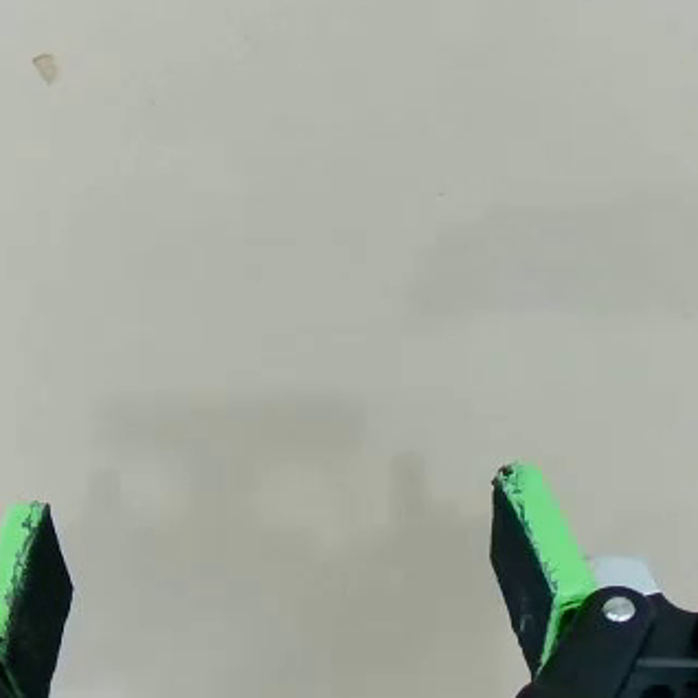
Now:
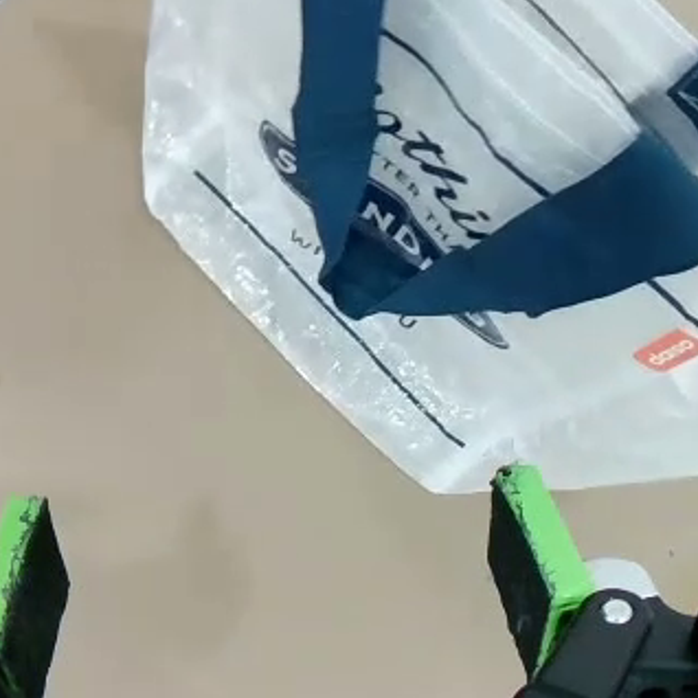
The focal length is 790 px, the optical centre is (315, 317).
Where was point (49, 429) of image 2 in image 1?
[124, 133]
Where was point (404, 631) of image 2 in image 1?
[678, 529]
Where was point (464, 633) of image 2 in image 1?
out of view
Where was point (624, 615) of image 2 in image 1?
on the gripper
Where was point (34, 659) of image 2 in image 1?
on the gripper
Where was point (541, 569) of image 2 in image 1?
on the gripper
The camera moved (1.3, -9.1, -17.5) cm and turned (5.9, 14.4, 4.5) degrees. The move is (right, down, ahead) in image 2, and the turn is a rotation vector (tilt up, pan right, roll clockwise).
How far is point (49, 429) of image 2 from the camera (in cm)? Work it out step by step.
In image 1: (124, 133)
Lens distortion: too large to triangulate
Depth by eye ~ 41.8 cm
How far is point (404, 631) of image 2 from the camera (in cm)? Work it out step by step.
In image 1: (678, 529)
Lens distortion: too large to triangulate
Depth by eye ~ 43.0 cm
